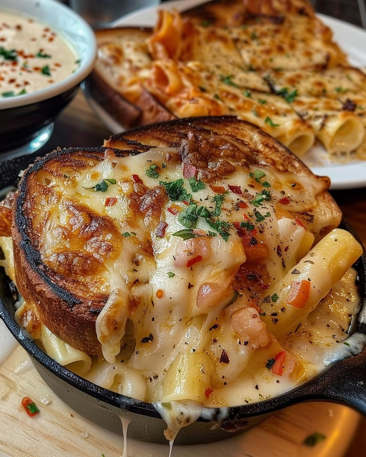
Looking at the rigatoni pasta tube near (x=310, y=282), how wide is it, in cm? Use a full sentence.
To fit around the rigatoni pasta tube near (x=310, y=282), the fingers should spread 1.6 centimetres.

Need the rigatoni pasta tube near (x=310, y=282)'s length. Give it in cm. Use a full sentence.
End to end, the rigatoni pasta tube near (x=310, y=282) spans about 4.8 centimetres.

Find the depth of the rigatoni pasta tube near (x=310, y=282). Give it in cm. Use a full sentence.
From the lens, the rigatoni pasta tube near (x=310, y=282) is about 29.8 centimetres away.

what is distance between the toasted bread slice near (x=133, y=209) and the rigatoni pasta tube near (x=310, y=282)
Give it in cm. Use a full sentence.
A string stretched from the toasted bread slice near (x=133, y=209) to the rigatoni pasta tube near (x=310, y=282) would measure 7.3 centimetres.

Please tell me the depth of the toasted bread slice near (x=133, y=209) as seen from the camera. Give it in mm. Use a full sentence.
The distance between the lens and the toasted bread slice near (x=133, y=209) is 300 millimetres.

